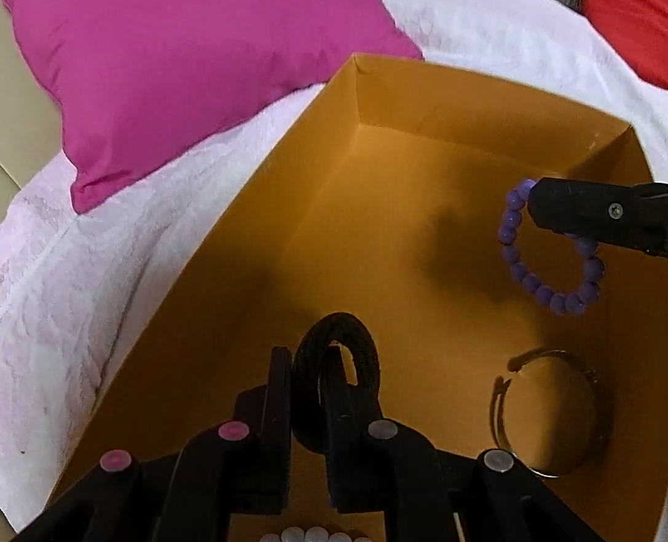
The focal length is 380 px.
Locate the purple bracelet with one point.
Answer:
[546, 264]

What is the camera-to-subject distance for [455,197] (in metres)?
0.222

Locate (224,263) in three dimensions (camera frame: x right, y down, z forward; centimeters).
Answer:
(-4.6, -0.3, 15.6)

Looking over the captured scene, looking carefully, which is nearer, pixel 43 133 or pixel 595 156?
pixel 595 156

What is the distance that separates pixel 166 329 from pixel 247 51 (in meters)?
0.223

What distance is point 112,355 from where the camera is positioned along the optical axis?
176 mm

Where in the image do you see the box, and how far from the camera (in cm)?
[423, 221], 21.3 cm

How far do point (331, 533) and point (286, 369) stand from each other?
3.17 inches

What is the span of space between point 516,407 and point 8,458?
0.291 meters

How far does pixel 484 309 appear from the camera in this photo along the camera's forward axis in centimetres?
17.8

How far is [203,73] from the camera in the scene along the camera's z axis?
23.7 cm

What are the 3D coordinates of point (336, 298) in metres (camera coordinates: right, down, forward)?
(0.001, 0.014, 0.189)

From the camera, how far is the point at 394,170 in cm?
23.8

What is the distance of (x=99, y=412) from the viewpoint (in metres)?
0.104

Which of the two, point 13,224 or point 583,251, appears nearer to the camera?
point 583,251

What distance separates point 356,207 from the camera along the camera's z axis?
0.222 meters

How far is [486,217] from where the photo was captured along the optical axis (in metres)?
0.212

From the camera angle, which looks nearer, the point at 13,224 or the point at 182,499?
the point at 182,499

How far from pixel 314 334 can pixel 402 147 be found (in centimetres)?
18.1
